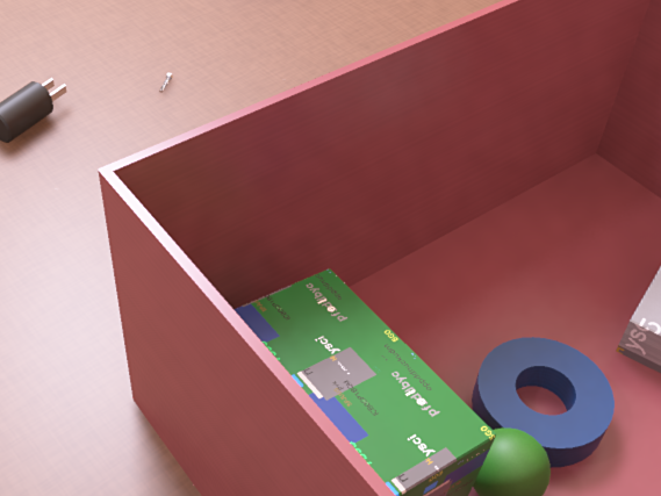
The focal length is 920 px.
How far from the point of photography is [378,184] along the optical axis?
0.520 metres

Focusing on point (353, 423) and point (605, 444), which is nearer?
point (353, 423)

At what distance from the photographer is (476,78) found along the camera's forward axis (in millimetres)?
518

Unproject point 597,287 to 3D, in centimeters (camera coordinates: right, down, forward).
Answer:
(16.5, 2.4, 58.5)

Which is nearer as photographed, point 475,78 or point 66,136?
point 475,78

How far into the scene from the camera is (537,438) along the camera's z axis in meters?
0.483

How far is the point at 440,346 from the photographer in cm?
54.4

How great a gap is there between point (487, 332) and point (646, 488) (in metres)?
0.120

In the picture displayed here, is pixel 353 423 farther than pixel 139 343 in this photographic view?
No

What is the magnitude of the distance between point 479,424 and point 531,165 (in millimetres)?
256

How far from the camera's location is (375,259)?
1.874 ft

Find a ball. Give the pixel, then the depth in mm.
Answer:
(514,471), 449 mm

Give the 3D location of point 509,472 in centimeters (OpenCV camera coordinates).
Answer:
(8.5, 10.7, 44.9)

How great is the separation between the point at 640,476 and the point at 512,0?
10.16 inches

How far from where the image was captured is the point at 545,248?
60.6cm

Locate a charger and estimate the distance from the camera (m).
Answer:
[22,109], 0.640 m

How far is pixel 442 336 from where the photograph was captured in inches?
21.64

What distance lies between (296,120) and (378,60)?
5.1cm

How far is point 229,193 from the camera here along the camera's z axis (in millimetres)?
442
